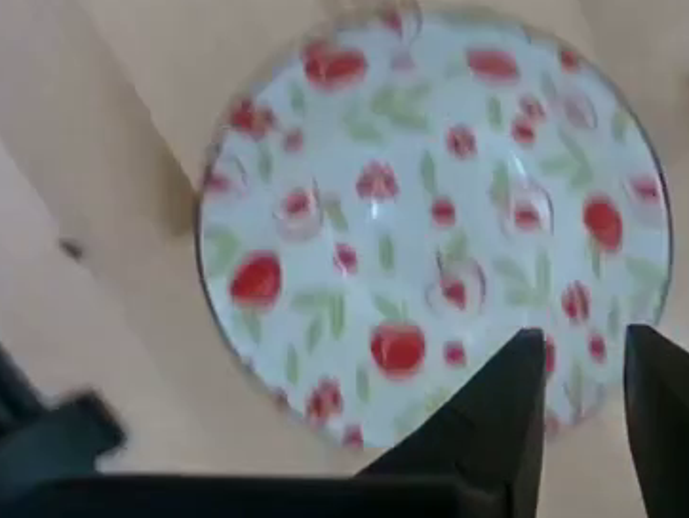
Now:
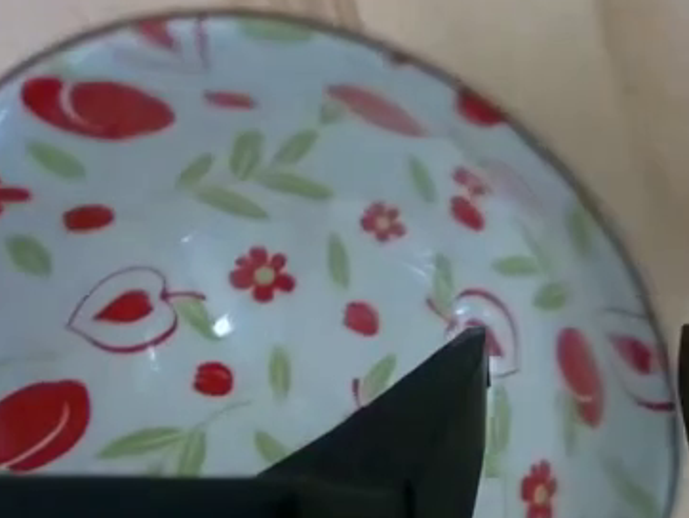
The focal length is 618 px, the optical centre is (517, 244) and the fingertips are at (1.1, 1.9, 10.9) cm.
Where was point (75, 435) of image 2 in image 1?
[275, 290]
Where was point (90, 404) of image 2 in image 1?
[281, 269]
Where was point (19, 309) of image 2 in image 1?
[255, 202]
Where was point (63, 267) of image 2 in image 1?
[275, 176]
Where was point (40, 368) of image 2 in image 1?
[259, 242]
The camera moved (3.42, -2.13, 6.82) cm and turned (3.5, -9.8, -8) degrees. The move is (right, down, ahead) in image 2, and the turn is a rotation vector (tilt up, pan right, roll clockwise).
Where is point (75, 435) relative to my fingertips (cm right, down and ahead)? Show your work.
In image 1: (275, 290)
Lens distortion: small
With the camera's turn undone = (275, 290) rotated by (-3.5, 9.8, 8) degrees = (383, 299)
Shift in x = 383 - 75 = 308 px
Pixels from centre = 383 - 517 = -134 px
Depth = (focal length · move right - pixels from centre · move ahead) / shift = (618 · 3.42 - (-134) · 6.82) / 308 = (2113.56 - (-913.88)) / 308 = 3027.44 / 308 = 9.8 cm
Right of the camera = (x - centre x) · depth / focal length = (75 - 517) · 9.8 / 618 = -7.0 cm
Down from the camera = (y - centre y) · depth / focal length = (435 - 244) · 9.8 / 618 = 3.0 cm
From the fingertips = (right, down, depth) - fingertips = (-7.0, 3.0, 9.8) - (1.1, 1.9, 10.9) = (-8.1, 1.1, -1.1) cm
Between the fingers? no
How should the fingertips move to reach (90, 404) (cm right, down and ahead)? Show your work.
In image 1: (281, 269)
Lens distortion: small
With the camera's turn undone = (281, 269) rotated by (-3.5, 9.8, 8) degrees = (391, 280)
Shift in x = 391 - 90 = 301 px
Pixels from centre = 391 - 517 = -126 px
Depth = (focal length · move right - pixels from centre · move ahead) / shift = (618 · 3.42 - (-126) · 6.82) / 301 = (2113.56 - (-859.32)) / 301 = 2972.88 / 301 = 9.9 cm
Right of the camera = (x - centre x) · depth / focal length = (90 - 517) · 9.9 / 618 = -6.8 cm
Down from the camera = (y - centre y) · depth / focal length = (404 - 244) · 9.9 / 618 = 2.6 cm
From the fingertips = (right, down, depth) - fingertips = (-6.8, 2.6, 9.9) - (1.1, 1.9, 10.9) = (-7.9, 0.7, -1.0) cm
Between the fingers? no
